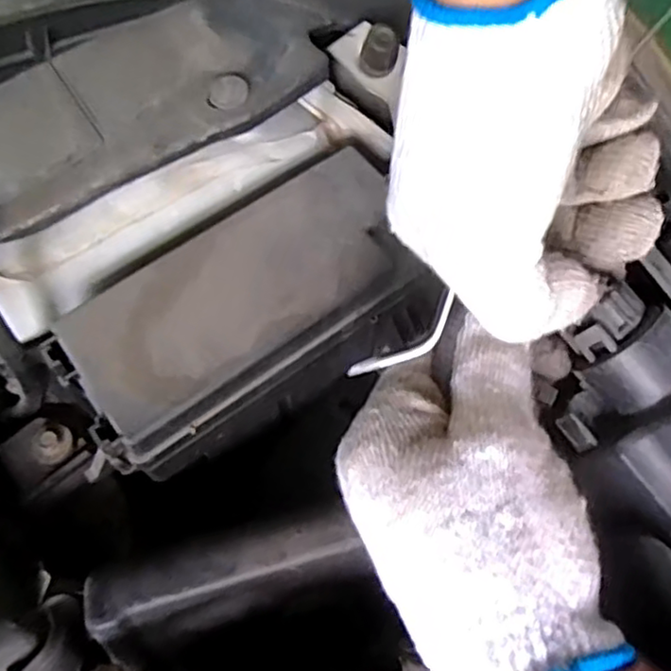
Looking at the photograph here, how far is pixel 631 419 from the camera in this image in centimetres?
24.6

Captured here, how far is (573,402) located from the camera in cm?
25.9

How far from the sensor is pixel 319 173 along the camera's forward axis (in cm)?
35.8

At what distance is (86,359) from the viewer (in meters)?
0.31

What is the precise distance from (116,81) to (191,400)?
0.16 metres

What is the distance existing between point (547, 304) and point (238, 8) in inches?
9.59

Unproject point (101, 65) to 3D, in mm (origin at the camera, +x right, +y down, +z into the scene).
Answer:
(-112, -129, 327)

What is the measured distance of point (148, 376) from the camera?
12.22 inches

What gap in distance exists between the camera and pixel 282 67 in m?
0.35

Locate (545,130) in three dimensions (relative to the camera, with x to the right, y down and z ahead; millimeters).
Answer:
(62, -60, 202)

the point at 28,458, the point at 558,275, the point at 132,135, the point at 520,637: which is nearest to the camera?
the point at 520,637

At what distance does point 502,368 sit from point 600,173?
0.242 ft

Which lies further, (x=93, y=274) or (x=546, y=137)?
(x=93, y=274)

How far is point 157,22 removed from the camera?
34.2cm

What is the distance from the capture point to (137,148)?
0.32m

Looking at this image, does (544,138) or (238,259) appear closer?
(544,138)

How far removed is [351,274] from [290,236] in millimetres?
37

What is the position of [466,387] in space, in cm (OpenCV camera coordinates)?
(4.5, 1.8, 23.3)

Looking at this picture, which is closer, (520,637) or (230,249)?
(520,637)

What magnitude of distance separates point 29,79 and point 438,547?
0.863ft

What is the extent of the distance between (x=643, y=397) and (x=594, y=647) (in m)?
0.09

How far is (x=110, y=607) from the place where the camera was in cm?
29.8

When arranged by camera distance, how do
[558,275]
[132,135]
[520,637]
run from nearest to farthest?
[520,637], [558,275], [132,135]
